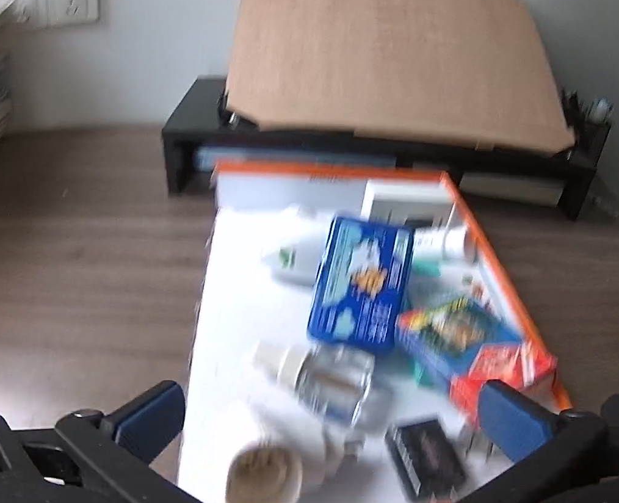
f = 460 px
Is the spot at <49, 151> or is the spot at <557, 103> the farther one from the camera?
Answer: The spot at <49, 151>.
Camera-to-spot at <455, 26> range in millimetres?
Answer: 498mm.
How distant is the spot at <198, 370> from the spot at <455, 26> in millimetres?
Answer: 487mm.
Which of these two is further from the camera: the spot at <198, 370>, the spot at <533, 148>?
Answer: The spot at <533, 148>.
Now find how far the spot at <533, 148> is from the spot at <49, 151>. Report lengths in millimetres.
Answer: 620mm.
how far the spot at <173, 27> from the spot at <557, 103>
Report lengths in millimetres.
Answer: 514mm.
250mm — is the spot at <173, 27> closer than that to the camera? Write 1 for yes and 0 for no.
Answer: 0
